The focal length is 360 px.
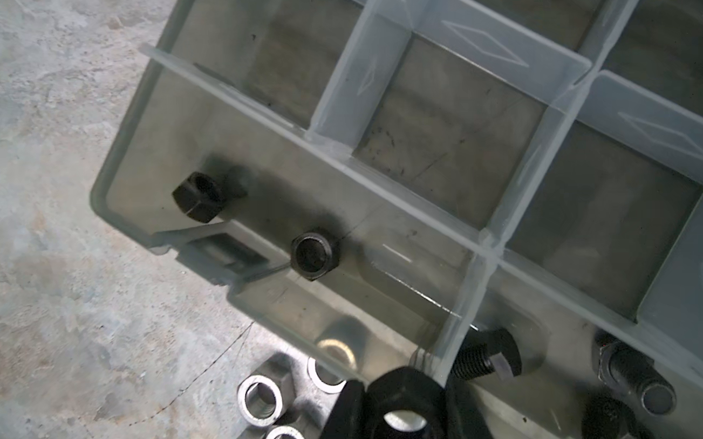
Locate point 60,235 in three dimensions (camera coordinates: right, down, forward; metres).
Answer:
(-0.162, 0.007, 0.232)

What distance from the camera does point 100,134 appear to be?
0.724 feet

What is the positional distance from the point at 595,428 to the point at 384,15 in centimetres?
17.6

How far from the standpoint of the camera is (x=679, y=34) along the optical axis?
13.5 centimetres

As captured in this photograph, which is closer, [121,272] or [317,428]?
[317,428]

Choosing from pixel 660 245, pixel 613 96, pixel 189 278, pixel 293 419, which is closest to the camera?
pixel 613 96

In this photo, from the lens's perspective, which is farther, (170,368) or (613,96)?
(170,368)

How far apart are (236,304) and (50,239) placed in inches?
6.14

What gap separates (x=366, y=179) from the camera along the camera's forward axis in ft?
0.39

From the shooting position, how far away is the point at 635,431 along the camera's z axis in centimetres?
13.4

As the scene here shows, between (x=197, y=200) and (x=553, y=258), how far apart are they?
16.5cm

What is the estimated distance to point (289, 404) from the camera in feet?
0.63

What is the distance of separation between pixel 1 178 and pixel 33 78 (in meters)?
0.06

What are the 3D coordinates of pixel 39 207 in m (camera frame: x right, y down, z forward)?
(-0.175, -0.008, 0.234)

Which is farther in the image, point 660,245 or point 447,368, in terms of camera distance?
point 660,245

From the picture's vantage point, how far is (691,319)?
11.5 centimetres

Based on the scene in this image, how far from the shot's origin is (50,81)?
0.746ft

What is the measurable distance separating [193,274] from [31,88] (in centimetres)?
14.0

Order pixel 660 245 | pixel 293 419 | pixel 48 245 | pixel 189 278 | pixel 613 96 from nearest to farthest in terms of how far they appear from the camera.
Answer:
pixel 613 96
pixel 660 245
pixel 293 419
pixel 189 278
pixel 48 245

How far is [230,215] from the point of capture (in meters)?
0.20

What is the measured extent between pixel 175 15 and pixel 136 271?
0.13 meters

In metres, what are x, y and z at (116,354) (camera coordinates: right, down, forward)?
(-0.126, 0.068, 0.226)

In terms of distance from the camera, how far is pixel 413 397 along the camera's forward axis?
0.279ft
